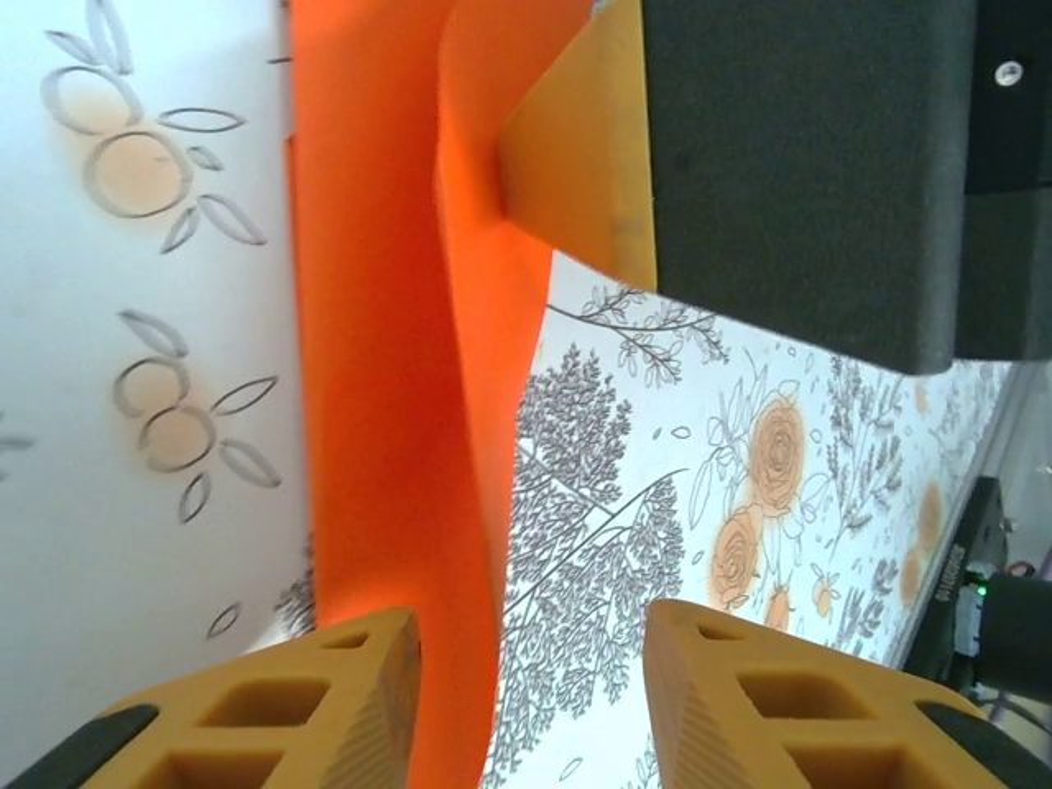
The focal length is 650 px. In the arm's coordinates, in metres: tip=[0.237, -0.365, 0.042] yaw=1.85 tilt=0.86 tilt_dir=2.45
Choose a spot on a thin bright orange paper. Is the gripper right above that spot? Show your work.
Thin bright orange paper: pixel (421, 288)
Going straight down, the gripper lands at: (409, 589)
Gap right in the image ≈ 0.002 m
Gap up in the image ≈ 0.055 m
Image right, in the arm's axes = (cos(yaw), sin(yaw)) = (cos(1.85), sin(1.85)) = (-0.276, 0.961)
Image up, in the arm's axes = (-sin(yaw), cos(yaw)) = (-0.961, -0.276)
Move = gap right × image right + gap up × image up = 0.002 × (-0.276, 0.961) + 0.055 × (-0.961, -0.276) = (-0.053, -0.013) m
Target = tip + move = (0.237, -0.365) + (-0.053, -0.013) = (0.184, -0.378) m
Distance to move = √((-0.053)² + (-0.013)²) = 0.055 m
Lined up (within 0.02 m)? 0.055 ≥ 0.02, so no
